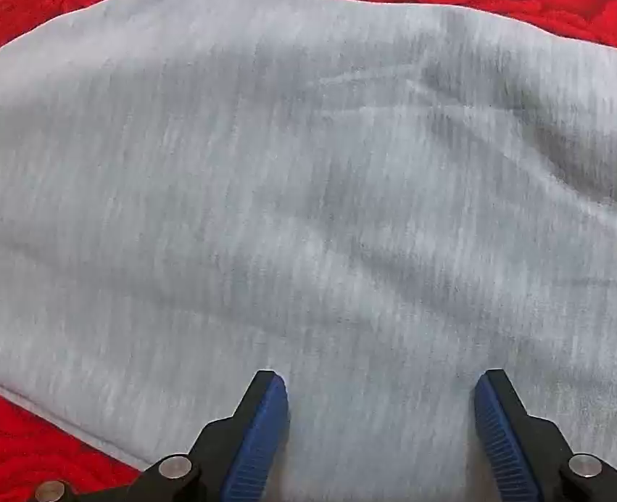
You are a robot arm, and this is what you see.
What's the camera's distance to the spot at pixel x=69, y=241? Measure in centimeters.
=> 15.1
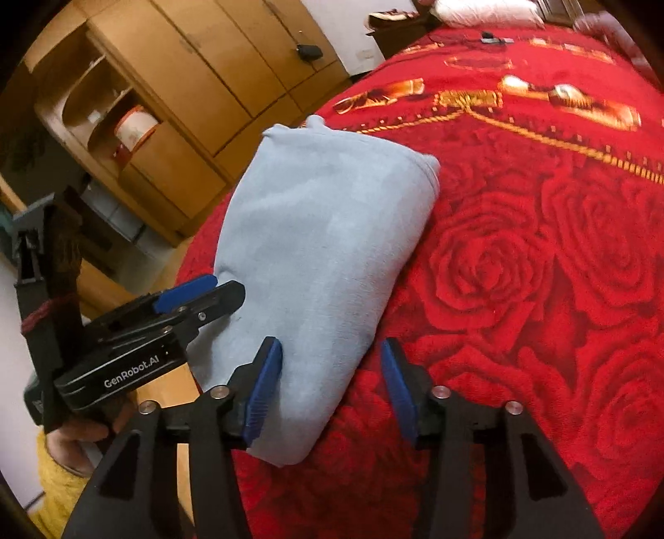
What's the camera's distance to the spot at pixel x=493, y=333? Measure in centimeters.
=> 9.2
